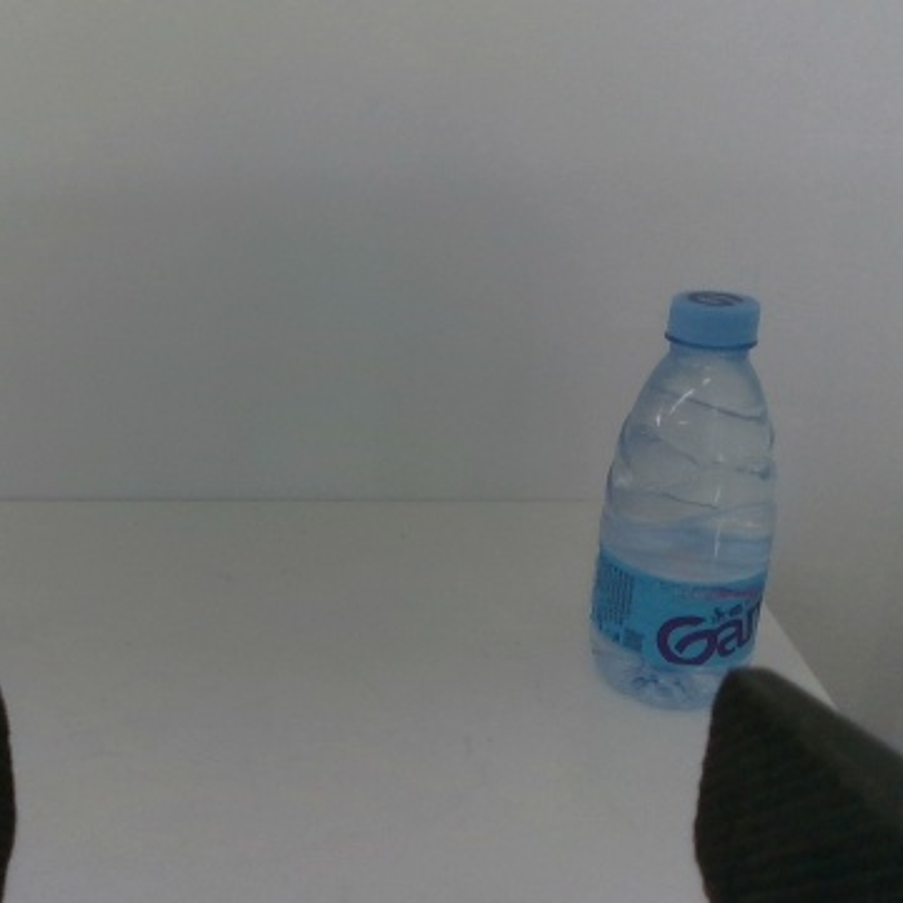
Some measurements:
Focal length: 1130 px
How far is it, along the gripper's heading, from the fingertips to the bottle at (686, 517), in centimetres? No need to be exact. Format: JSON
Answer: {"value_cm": 30}
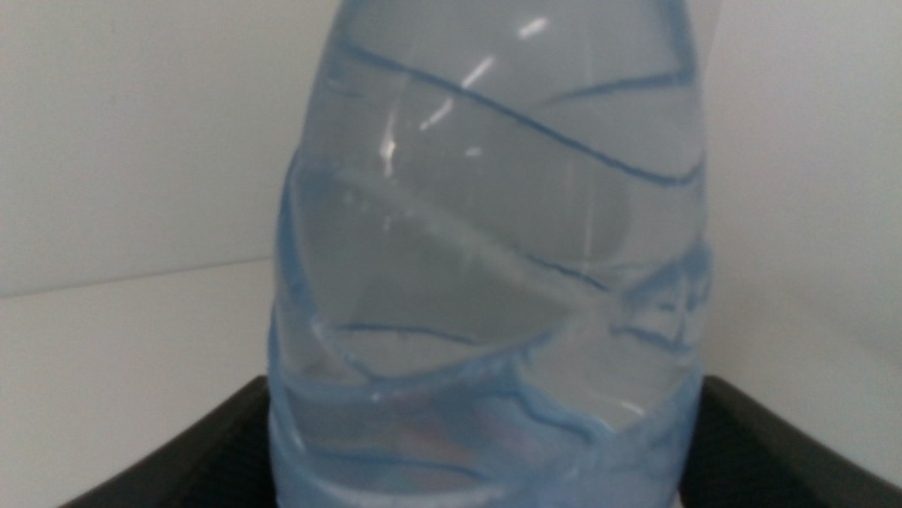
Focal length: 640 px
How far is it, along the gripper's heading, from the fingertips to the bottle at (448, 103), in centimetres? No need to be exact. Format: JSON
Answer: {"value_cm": 21}
